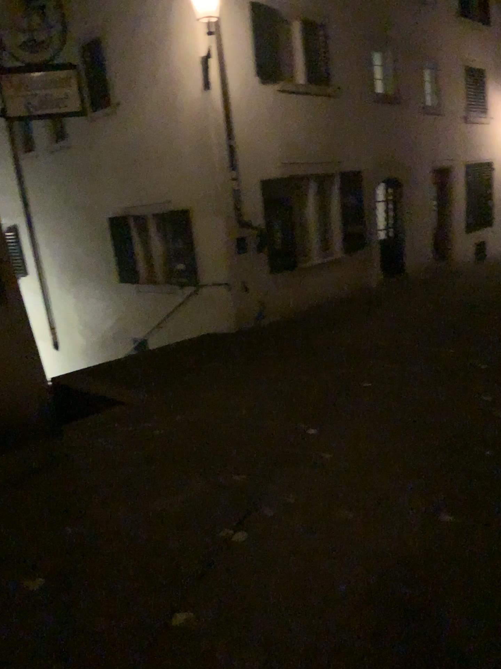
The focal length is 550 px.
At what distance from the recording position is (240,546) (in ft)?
10.1

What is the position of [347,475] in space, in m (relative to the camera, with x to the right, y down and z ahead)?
(0.69, 1.05, 3.90)

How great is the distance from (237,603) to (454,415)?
2.89 metres

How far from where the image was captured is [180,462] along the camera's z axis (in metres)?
4.39

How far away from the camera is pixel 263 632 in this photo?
2.36 m

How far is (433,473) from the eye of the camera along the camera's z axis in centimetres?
377

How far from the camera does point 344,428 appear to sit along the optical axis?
485 centimetres

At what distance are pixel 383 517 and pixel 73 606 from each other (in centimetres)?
175

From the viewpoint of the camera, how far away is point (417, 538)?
296cm

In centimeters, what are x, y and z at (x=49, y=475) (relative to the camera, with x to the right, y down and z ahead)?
(-152, 113, 422)

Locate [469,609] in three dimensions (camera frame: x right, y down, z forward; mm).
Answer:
(931, 1189, 2338)

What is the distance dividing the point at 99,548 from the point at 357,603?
4.85ft

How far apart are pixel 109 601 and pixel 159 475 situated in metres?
1.52

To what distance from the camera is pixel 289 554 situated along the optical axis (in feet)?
9.71

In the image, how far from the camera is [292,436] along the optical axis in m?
4.80

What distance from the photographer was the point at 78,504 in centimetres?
369
